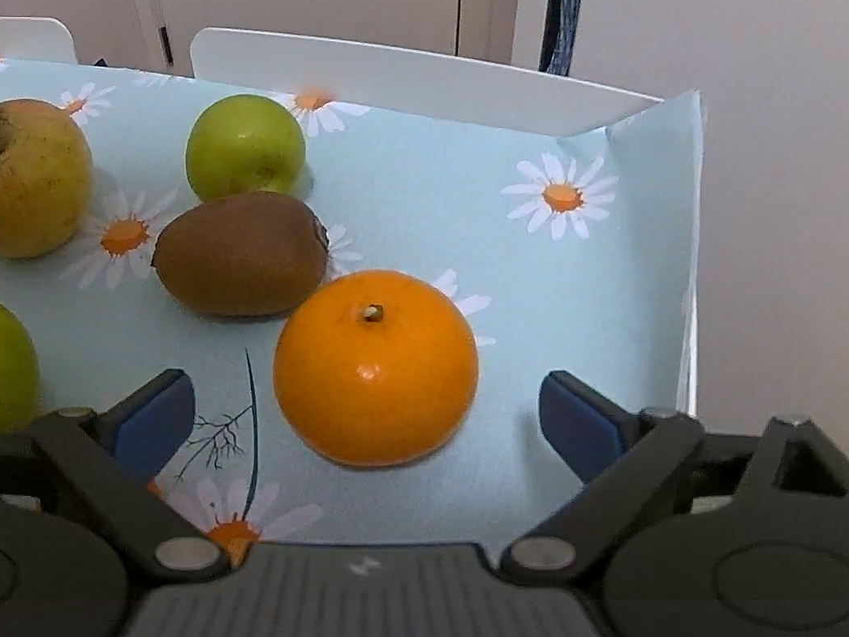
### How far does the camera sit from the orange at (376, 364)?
16.3 cm, roughly.

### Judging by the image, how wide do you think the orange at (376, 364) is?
Around 6.1 cm across.

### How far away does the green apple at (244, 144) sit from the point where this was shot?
Close to 24.3 cm.

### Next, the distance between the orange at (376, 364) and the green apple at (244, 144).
About 11.9 cm, straight-line.

